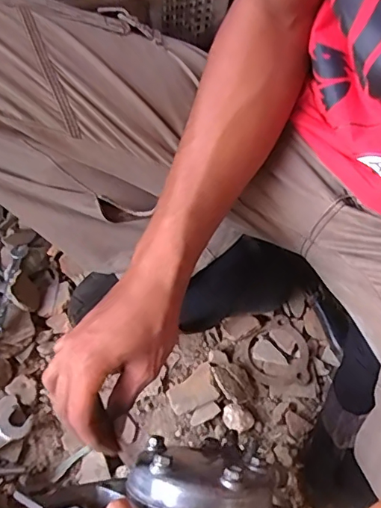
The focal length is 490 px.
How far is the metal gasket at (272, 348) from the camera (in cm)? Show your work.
Endpoints: (234, 352), (309, 352)
True size ~ 9.1 cm
Apparent size = 309 - 234 = 75 px
Depth = focal length * true size / apparent size = 490 * 9.1 / 75 = 59.5 cm
